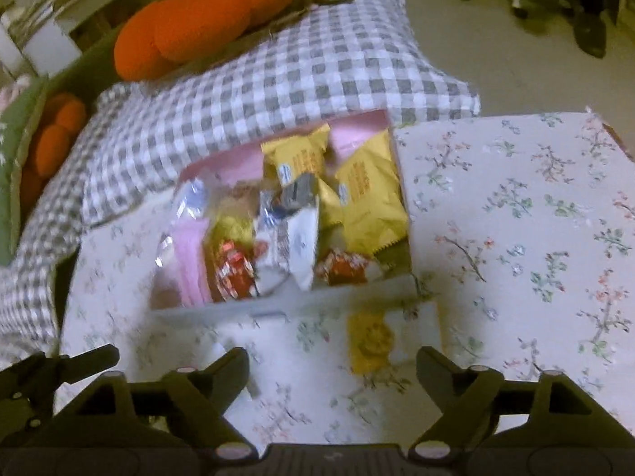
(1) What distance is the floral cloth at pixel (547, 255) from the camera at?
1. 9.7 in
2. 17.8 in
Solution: 1.
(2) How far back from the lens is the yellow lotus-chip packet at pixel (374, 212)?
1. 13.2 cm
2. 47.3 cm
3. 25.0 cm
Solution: 3.
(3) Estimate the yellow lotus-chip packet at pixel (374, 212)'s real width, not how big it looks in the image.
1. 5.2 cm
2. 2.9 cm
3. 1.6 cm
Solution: 1.
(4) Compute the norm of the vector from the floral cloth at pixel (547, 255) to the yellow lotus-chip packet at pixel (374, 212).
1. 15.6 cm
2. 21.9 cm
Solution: 1.
